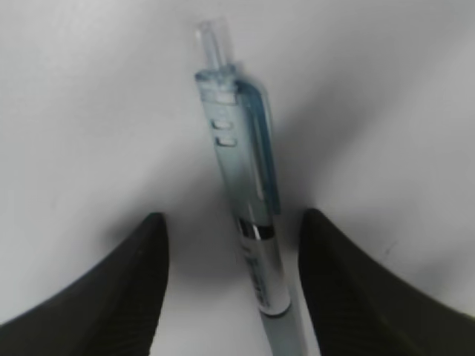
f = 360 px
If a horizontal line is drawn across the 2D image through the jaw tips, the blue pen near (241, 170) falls above it.
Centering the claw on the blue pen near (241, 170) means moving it 0.1 in to the right and 1.2 in up.
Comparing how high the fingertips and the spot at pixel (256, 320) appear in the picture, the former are higher.
